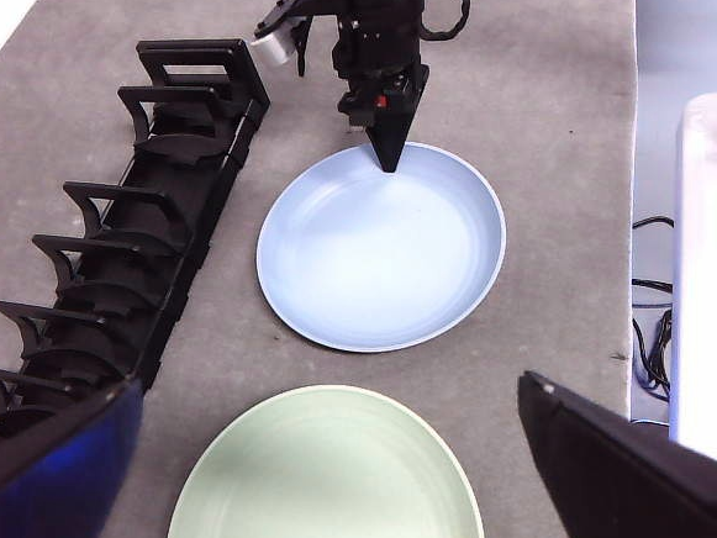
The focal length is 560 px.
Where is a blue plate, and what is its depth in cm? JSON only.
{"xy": [378, 247], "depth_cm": 46.5}
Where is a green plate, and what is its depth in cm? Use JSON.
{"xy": [322, 490], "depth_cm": 38.0}
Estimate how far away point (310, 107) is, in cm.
56.9
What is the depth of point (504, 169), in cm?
47.6
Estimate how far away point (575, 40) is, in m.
0.528
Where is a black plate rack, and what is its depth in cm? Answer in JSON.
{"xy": [137, 228], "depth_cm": 51.3}
